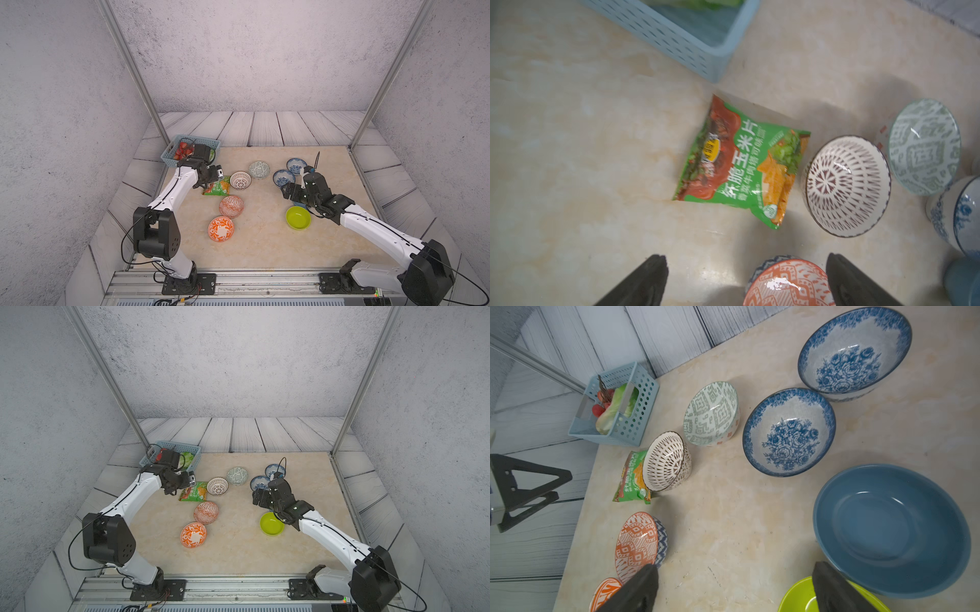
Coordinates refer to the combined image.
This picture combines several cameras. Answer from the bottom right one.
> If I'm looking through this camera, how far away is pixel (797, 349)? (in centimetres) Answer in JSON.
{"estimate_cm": 31.6}
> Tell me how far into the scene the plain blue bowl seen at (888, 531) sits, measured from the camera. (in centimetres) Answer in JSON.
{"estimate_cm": 18.7}
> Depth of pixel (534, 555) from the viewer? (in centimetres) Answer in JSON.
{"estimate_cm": 61.1}
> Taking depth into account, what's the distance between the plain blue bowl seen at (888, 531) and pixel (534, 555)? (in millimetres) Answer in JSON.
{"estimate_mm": 1005}
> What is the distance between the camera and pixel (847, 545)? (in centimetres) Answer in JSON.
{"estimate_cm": 19.9}
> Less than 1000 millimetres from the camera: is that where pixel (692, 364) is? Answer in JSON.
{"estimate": true}
